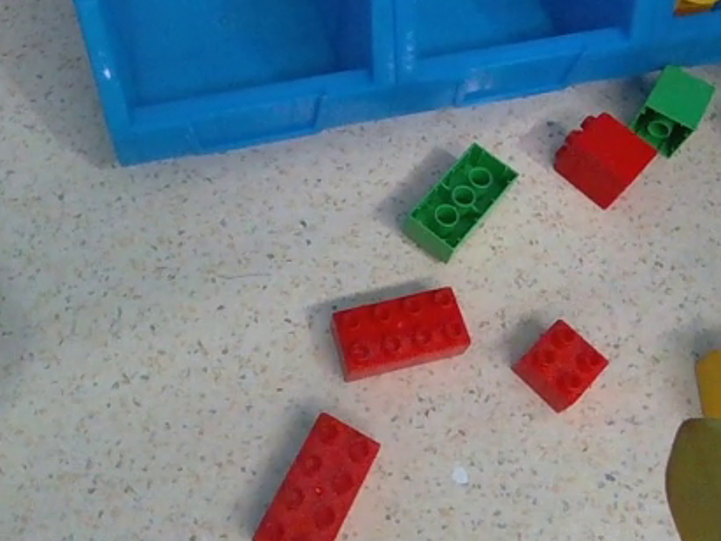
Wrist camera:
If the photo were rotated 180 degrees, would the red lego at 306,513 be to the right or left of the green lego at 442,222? Right.
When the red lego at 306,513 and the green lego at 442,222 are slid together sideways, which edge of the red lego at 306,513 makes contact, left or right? Right.
